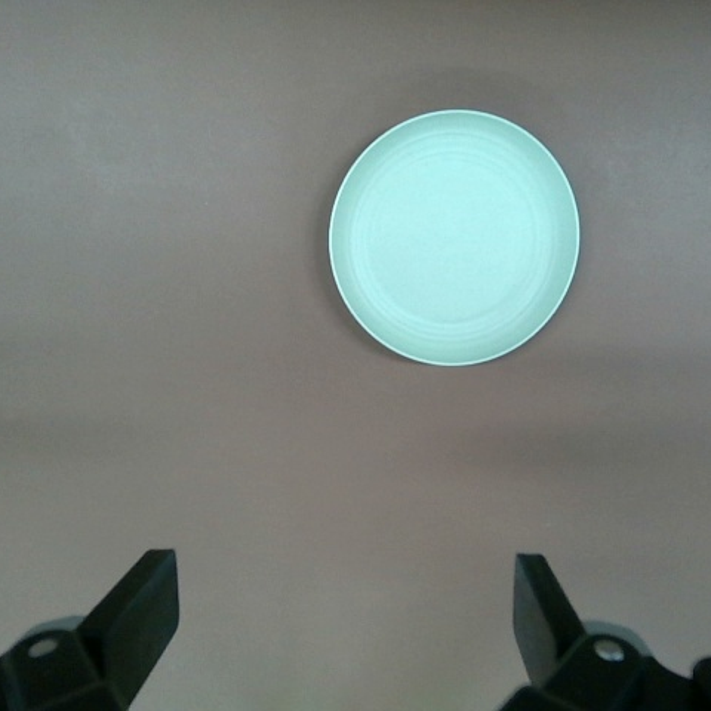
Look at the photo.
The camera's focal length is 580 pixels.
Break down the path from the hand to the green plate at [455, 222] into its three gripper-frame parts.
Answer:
Right: 76 millimeters, up: 141 millimeters and forward: 384 millimeters.
